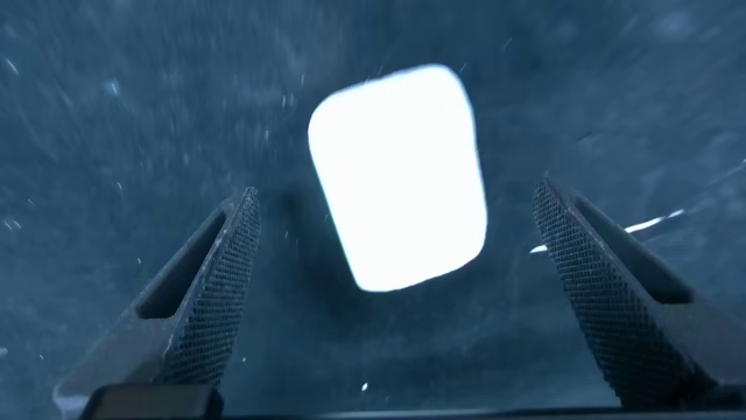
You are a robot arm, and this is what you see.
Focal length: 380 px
[INFO] the white rounded block near (392, 140) grasp width: 0.062 metres.
